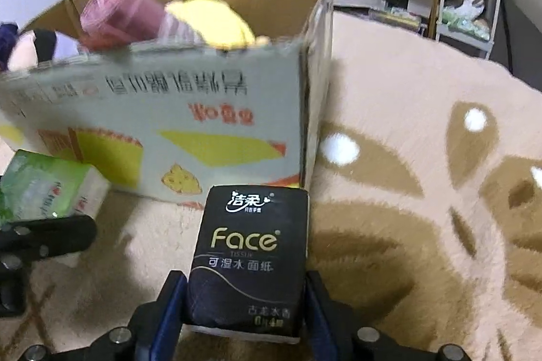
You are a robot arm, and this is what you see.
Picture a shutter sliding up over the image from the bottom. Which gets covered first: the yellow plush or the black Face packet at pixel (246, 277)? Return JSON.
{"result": "the black Face packet"}
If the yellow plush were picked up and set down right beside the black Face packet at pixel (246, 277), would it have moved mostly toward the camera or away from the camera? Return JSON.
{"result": "toward the camera"}
